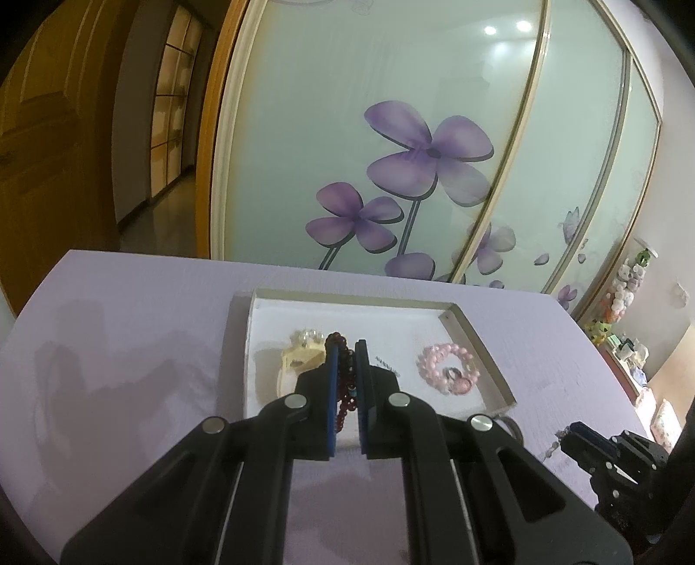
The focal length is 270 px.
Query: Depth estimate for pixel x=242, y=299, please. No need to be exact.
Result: around 32 cm
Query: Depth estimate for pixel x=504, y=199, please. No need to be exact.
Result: around 80 cm
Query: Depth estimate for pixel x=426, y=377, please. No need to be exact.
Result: around 29 cm
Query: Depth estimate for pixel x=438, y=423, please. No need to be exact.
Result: around 7 cm
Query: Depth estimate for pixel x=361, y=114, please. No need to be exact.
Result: around 55 cm
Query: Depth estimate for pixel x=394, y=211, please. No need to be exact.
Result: around 74 cm
